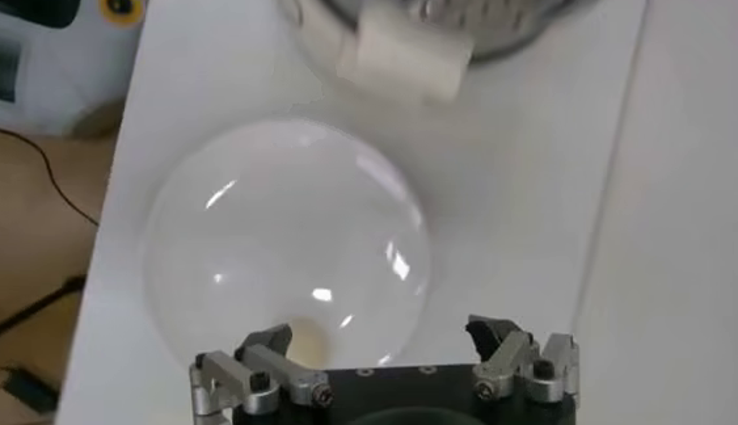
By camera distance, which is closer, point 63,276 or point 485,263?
point 485,263

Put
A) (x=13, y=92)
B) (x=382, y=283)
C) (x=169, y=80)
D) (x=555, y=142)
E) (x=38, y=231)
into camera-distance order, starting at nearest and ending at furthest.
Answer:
(x=169, y=80)
(x=382, y=283)
(x=555, y=142)
(x=13, y=92)
(x=38, y=231)

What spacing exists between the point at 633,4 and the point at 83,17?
96.8 centimetres

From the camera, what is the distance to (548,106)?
0.574 m

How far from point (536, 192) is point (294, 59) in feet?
1.132

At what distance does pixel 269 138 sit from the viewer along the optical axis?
0.462 m

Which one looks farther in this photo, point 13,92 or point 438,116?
point 13,92

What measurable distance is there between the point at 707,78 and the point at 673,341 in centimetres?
36.7

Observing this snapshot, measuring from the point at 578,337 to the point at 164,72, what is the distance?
60.0 centimetres

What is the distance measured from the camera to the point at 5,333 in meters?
1.073

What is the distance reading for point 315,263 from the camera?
490 mm

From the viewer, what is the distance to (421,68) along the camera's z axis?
32.1cm

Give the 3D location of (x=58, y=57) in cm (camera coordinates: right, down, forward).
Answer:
(-61.7, -30.8, 84.7)

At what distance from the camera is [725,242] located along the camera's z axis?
2.057ft

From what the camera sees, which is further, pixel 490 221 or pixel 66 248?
pixel 66 248

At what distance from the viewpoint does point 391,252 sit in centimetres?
51.1

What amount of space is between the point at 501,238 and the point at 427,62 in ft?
0.995

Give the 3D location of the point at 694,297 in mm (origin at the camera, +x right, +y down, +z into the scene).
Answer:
(448, 117, 596)

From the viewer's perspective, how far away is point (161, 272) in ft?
1.448

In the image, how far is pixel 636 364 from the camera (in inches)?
22.10

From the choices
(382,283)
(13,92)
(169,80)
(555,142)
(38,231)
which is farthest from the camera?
(38,231)

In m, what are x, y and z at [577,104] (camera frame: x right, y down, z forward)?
(0.277, -0.143, 0.585)

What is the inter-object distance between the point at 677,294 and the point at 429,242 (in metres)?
0.364
